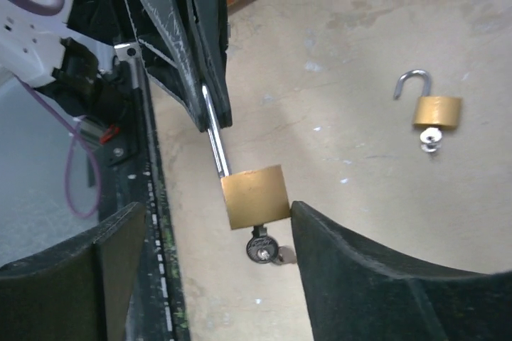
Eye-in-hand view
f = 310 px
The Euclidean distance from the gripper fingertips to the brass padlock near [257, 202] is 0.02 m.
